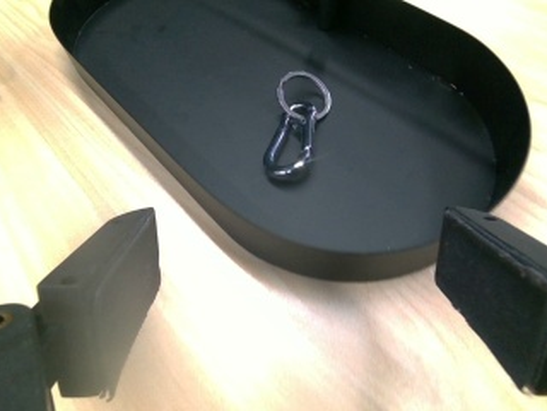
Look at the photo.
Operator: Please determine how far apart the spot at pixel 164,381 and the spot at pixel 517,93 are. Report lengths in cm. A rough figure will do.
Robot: 19 centimeters
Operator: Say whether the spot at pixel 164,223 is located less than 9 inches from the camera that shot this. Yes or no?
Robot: yes
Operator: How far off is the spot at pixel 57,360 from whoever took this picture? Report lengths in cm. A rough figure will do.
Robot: 7 centimeters
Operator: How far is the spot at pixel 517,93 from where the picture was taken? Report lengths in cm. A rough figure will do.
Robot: 16 centimeters
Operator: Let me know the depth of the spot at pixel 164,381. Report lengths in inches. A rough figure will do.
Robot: 5 inches
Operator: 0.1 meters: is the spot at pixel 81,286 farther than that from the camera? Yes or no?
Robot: no
